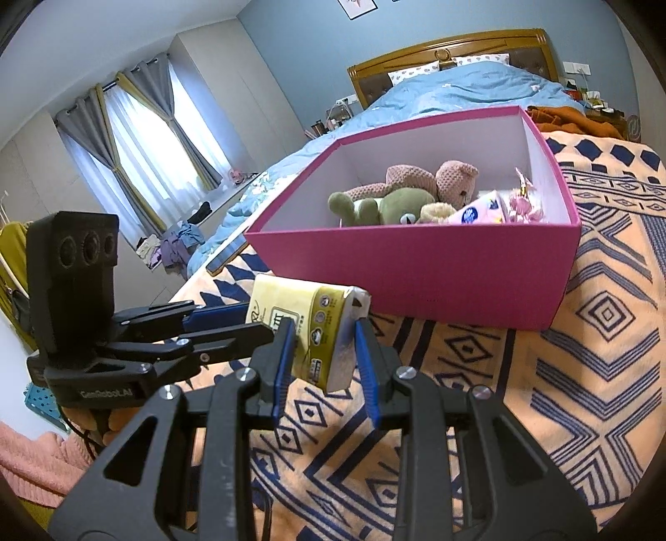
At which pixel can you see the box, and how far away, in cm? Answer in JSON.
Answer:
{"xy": [416, 274], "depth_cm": 17.1}

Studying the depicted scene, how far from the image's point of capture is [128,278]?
168.3 centimetres

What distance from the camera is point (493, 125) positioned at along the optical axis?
0.771ft

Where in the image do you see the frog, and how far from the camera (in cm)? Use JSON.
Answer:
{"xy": [386, 206], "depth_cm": 26.5}

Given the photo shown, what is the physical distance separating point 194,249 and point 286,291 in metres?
2.16

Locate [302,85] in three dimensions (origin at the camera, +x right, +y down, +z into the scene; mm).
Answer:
(-218, -1901, 2293)

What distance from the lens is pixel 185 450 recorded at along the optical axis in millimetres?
53

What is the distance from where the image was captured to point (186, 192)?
230.0 cm

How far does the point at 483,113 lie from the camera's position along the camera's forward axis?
9.18 inches

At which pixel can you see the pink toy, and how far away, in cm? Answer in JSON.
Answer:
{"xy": [428, 181], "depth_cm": 26.4}

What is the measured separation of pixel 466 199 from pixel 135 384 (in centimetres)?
33.1

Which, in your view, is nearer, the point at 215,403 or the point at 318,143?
the point at 215,403

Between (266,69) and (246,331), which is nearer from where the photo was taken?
(246,331)

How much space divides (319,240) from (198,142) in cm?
276.1

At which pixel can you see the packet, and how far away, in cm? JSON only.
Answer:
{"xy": [482, 211], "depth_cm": 16.0}

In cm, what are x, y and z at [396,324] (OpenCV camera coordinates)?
(6.7, 5.8, 22.3)

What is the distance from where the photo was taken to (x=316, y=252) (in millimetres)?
213

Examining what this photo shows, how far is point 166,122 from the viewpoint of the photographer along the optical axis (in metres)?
1.92

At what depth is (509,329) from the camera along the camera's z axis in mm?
160

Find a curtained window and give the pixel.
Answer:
(137, 154)

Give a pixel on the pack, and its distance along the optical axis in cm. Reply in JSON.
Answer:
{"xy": [310, 328], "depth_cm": 12.2}

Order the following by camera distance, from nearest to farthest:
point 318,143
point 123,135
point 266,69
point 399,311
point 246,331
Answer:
1. point 246,331
2. point 399,311
3. point 318,143
4. point 123,135
5. point 266,69

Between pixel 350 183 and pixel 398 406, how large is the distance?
1.267 ft
